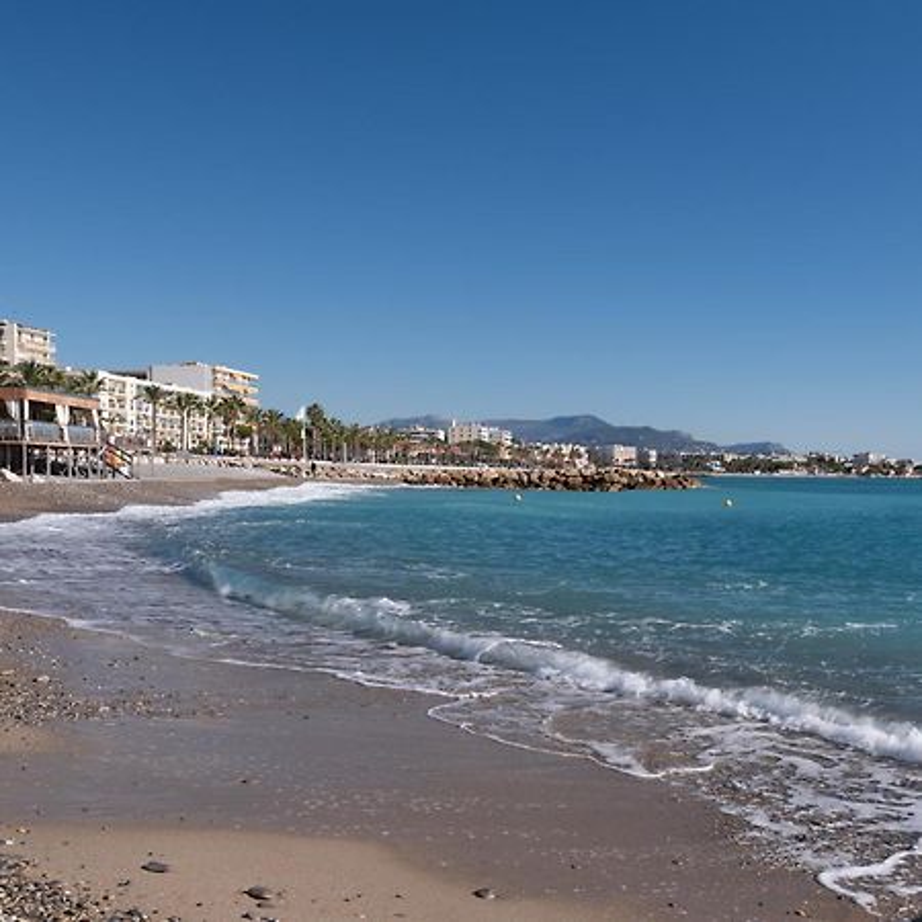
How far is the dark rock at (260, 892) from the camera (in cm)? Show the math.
Edges: (247, 887), (271, 901)
Real size ~ 15.0 cm
Apparent size = sqrt((271 - 247)**2 + (901 - 887)**2) = 28 px
Focal length ~ 1030 px
Distance = focal length * real size / apparent size = 1030 * 15.0 / 28 = 551.8 cm
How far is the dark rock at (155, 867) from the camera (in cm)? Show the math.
Edges: (141, 865), (169, 869)
Real size ~ 16.6 cm
Apparent size = sqrt((169 - 141)**2 + (869 - 865)**2) = 28 px
Distance = focal length * real size / apparent size = 1030 * 16.6 / 28 = 610.6 cm
